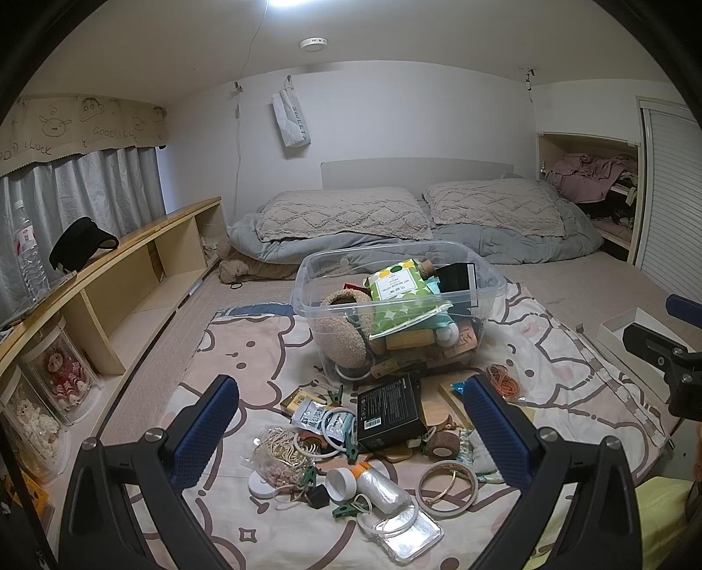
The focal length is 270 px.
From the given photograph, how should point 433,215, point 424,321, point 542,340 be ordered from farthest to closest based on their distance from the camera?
point 433,215 > point 542,340 > point 424,321

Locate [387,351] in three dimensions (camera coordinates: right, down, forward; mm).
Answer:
(68, 89, 468)

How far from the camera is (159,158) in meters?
0.993

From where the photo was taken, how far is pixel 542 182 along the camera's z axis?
106.3 cm

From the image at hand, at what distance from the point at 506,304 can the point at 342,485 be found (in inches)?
23.69

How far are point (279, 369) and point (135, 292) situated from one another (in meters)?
0.718

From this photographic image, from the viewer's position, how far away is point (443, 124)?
41.60 inches

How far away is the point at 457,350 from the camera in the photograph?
18.08 inches

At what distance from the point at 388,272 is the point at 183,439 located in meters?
0.475

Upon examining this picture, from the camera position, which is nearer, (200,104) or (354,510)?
(354,510)

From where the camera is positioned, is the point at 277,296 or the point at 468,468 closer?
the point at 468,468

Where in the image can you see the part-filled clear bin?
(395, 281)

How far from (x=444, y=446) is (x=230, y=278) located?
0.868 metres

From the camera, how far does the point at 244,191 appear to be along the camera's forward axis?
1.163 metres

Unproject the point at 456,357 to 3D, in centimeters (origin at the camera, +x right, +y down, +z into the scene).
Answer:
(19.8, 10.3, 46.4)

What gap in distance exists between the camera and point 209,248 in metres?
1.190

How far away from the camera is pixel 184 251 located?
3.126 ft

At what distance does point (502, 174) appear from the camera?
3.807 feet
